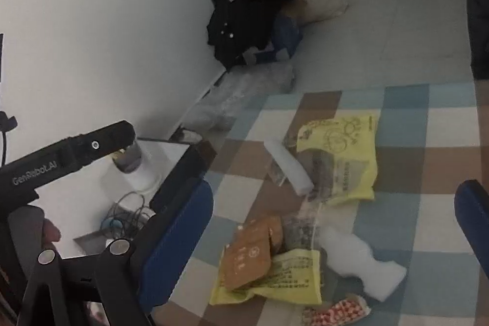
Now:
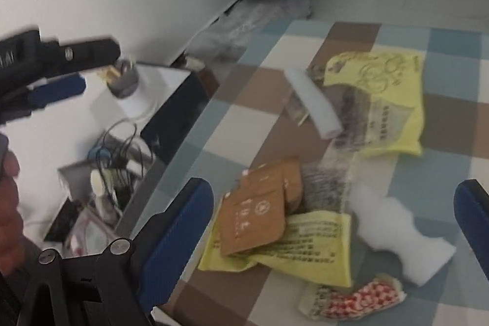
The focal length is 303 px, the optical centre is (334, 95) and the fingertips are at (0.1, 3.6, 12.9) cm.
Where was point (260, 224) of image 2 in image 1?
[253, 264]
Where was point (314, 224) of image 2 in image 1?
[292, 259]
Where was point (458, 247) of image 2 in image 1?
[410, 268]
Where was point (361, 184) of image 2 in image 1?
[328, 227]
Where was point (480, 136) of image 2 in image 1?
[428, 175]
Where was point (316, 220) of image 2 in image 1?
[293, 256]
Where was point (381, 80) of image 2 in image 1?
[341, 142]
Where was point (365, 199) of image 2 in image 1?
[331, 238]
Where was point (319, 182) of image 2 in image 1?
[295, 229]
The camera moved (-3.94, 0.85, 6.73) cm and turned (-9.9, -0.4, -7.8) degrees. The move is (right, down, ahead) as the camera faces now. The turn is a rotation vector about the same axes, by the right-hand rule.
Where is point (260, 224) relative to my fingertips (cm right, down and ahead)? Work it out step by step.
In image 1: (253, 264)
Lens distortion: too large to triangulate
Depth ≈ 20.6 cm
Right of the camera ≈ -5.5 cm
Down from the camera ≈ 9.6 cm
Offset = (right, down, depth) - fingertips = (-5.5, 9.6, 20.6) - (0.1, 3.6, 12.9) = (-5.6, 6.0, 7.7) cm
Is that point where the fingertips would close? no
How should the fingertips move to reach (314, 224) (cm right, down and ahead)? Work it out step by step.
In image 1: (292, 259)
Lens distortion: too large to triangulate
Depth ≈ 19.8 cm
Right of the camera ≈ -1.4 cm
Down from the camera ≈ 9.0 cm
Offset = (right, down, depth) - fingertips = (-1.4, 9.0, 19.8) - (0.1, 3.6, 12.9) = (-1.5, 5.4, 6.9) cm
Is that point where the fingertips would close? no
